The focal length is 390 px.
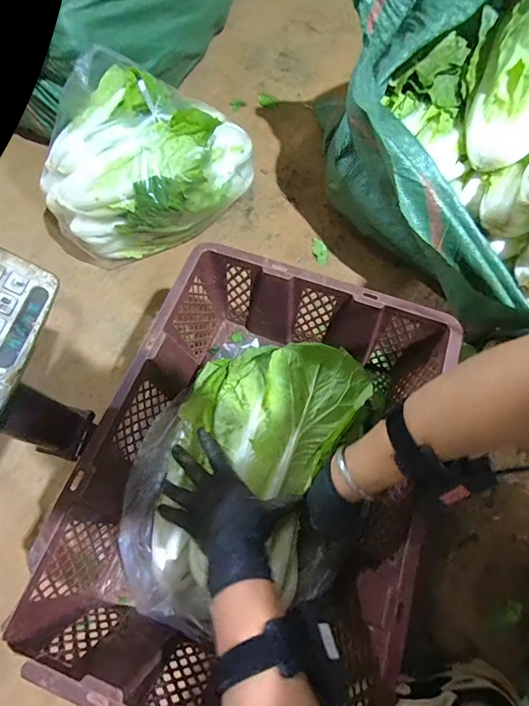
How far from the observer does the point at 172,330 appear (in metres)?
0.485

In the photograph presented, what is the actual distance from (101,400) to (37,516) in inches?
7.82

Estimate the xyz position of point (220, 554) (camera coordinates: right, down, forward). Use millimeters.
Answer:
(-38, 172, 338)

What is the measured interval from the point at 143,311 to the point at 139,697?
1.849 feet

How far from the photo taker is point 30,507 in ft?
2.032

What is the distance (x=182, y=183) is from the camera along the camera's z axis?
2.014ft

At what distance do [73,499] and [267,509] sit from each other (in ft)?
0.641

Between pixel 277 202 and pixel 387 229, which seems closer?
pixel 387 229

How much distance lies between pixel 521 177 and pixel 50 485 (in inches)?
34.15

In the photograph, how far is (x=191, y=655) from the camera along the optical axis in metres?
0.437

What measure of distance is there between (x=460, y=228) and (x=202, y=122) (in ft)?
1.421

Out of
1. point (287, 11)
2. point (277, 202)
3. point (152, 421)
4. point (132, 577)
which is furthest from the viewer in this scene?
point (287, 11)

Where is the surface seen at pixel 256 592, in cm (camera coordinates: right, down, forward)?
(-0.6, 18.5, 30.5)

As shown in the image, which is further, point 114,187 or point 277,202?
point 277,202

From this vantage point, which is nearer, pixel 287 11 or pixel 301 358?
pixel 301 358

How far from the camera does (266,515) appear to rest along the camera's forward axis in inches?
15.15

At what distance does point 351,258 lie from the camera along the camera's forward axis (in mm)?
781

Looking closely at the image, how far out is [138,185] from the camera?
61.4cm

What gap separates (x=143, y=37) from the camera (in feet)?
2.612

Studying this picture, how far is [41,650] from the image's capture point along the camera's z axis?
359mm

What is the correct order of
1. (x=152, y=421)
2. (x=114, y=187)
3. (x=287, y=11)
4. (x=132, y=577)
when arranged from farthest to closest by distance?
(x=287, y=11) > (x=114, y=187) > (x=152, y=421) > (x=132, y=577)

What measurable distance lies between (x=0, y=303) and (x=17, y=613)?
0.935 ft

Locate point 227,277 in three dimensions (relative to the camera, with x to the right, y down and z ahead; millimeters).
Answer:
(-51, -103, 542)
